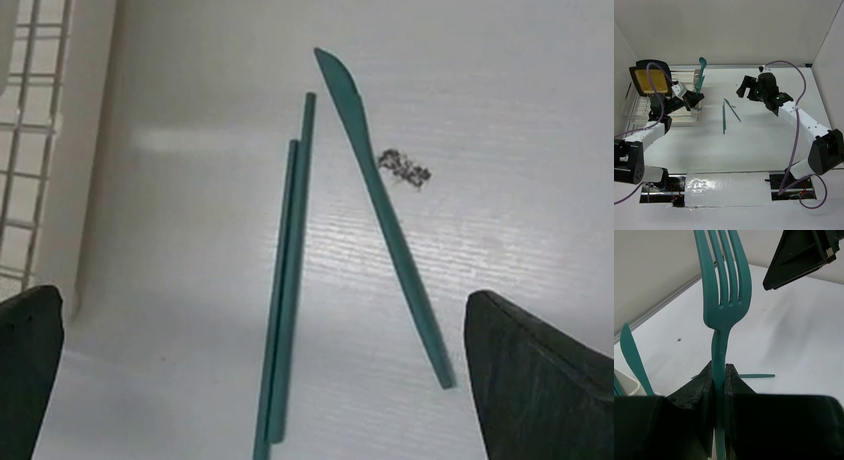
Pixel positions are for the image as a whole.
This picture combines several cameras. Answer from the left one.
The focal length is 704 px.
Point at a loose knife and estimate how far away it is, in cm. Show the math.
Position in the image: (382, 222)
Endpoints: (329, 52), (453, 388)
Apparent span = sqrt((453 - 329)^2 + (388 - 52)^2) = 358 px
Real span: about 18.3 cm
Distance from the camera = focal length * real span / apparent span = 704 * 18.3 / 358 = 36.0 cm
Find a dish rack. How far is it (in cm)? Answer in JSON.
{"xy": [46, 59], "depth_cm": 40.5}
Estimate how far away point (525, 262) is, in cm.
31.9
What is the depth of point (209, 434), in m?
0.393
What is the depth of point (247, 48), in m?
0.401
